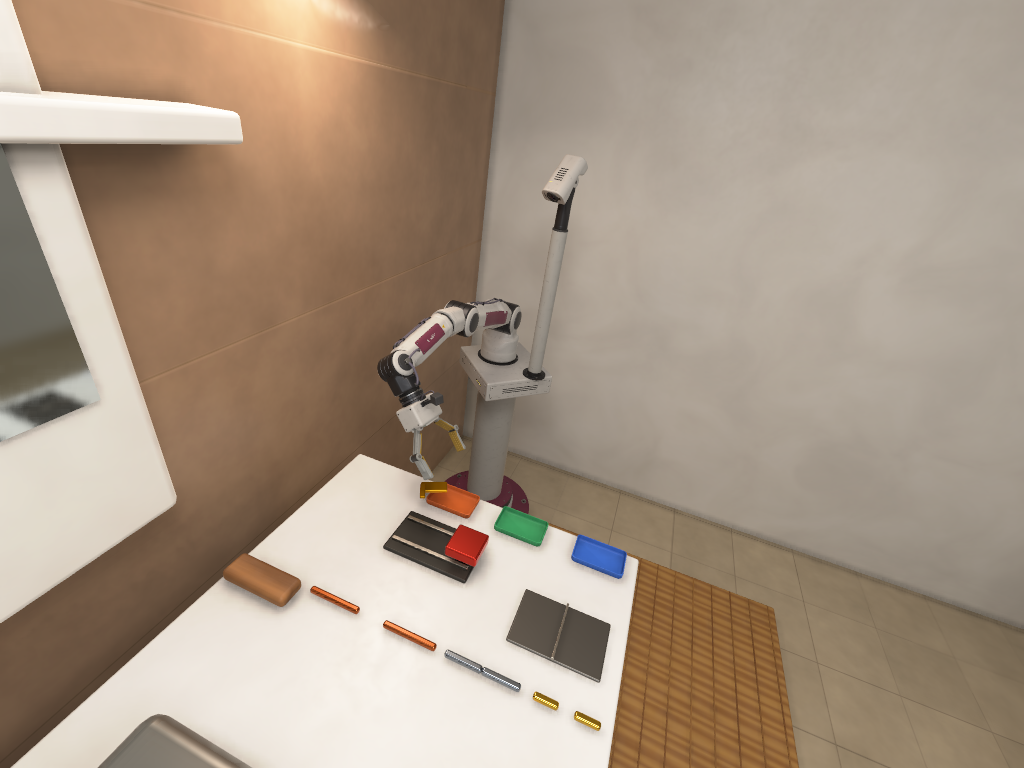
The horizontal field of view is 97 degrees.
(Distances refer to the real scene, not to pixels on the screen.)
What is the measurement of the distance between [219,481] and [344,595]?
0.441m

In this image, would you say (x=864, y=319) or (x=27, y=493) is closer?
(x=27, y=493)

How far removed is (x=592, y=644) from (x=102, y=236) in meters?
1.164

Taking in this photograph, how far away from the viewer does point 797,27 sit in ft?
4.890

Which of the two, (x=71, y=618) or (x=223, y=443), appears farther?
(x=223, y=443)

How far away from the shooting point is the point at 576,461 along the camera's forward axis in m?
2.585

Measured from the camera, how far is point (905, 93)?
1470mm

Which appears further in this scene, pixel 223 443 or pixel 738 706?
pixel 738 706

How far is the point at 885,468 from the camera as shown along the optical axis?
2.007m

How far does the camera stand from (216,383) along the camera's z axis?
1.018m

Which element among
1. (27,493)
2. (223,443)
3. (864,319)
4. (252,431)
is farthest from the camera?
(864,319)

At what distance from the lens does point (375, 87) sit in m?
1.220

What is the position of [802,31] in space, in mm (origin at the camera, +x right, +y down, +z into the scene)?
(961, -1166, 1491)

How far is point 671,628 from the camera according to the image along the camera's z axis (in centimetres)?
184.3

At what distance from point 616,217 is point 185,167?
5.133 feet

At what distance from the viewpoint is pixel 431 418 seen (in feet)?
3.679

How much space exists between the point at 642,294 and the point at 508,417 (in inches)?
32.52

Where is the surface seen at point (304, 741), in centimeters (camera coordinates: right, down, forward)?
(-34.2, 59.0, 74.4)

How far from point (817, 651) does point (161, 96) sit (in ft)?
8.826

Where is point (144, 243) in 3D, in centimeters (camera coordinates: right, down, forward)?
(-64.9, -24.8, 79.6)

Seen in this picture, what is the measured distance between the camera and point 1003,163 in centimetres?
146.2

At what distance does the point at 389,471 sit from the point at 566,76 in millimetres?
1643

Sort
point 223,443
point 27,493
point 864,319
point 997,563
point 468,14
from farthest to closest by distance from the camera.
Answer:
1. point 997,563
2. point 864,319
3. point 468,14
4. point 223,443
5. point 27,493
